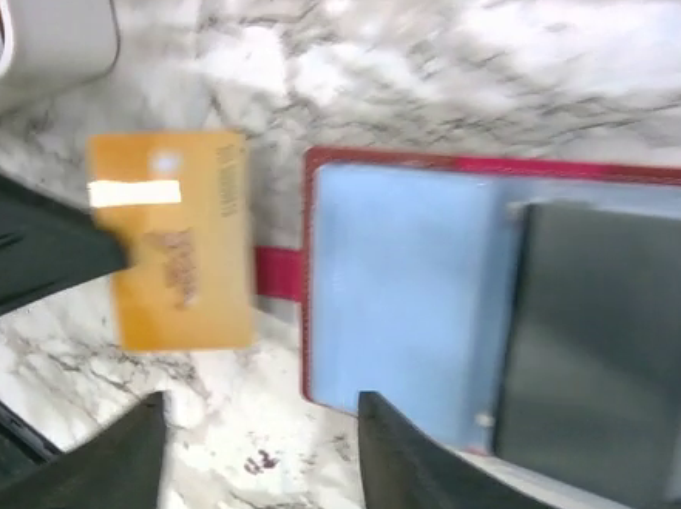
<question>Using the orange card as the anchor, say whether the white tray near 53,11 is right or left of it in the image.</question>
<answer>Left</answer>
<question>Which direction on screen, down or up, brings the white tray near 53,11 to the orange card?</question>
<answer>Down</answer>
